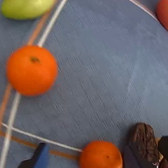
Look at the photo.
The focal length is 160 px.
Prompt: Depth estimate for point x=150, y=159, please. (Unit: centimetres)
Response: Roughly 12.3 centimetres

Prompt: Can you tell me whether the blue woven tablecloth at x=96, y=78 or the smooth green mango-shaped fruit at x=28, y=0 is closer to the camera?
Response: The smooth green mango-shaped fruit

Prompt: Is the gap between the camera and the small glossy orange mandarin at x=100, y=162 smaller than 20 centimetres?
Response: Yes

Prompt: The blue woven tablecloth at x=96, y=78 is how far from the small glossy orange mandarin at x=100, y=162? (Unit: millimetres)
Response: Roughly 79 millimetres

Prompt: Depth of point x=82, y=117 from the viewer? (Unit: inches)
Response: Roughly 5.5 inches

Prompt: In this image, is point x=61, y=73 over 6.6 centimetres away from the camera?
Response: Yes

